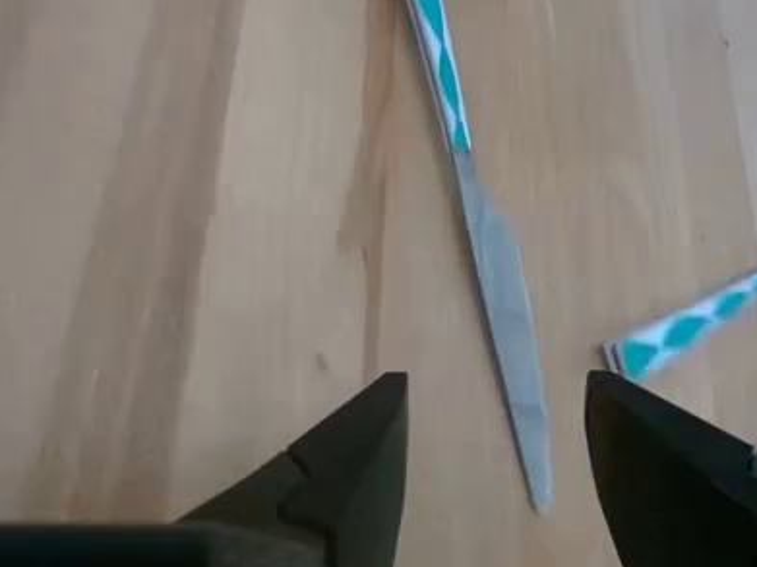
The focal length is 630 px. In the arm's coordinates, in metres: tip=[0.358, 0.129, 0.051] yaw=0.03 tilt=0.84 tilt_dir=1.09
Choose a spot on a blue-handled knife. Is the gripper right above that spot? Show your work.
Blue-handled knife: pixel (484, 264)
Spot straight below the gripper: (363, 431)
Offset right in the image ≈ 0.038 m
Offset up in the image ≈ 0.052 m
Image right, in the arm's axes = (cos(yaw), sin(yaw)) = (cos(0.03), sin(0.03)) = (1.000, 0.030)
Image up, in the arm's axes = (-sin(yaw), cos(yaw)) = (-0.030, 1.000)
Move = offset right × image right + offset up × image up = 0.038 × (1.000, 0.030) + 0.052 × (-0.030, 1.000) = (0.036, 0.053) m
New position = tip + move = (0.358, 0.129) + (0.036, 0.053) = (0.394, 0.182) m
Distance to move = √(0.036² + 0.053²) = 0.064 m
Lined up (within 0.02 m)? 0.064 ≥ 0.02, so no
